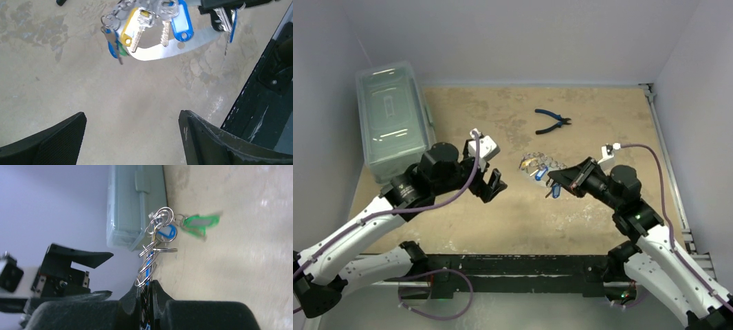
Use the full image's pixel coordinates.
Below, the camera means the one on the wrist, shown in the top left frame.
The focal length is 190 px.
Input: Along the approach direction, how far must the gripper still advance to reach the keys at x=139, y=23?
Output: 10.3 centimetres along the approach axis.
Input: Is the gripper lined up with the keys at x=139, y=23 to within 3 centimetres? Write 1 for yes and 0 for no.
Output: 1
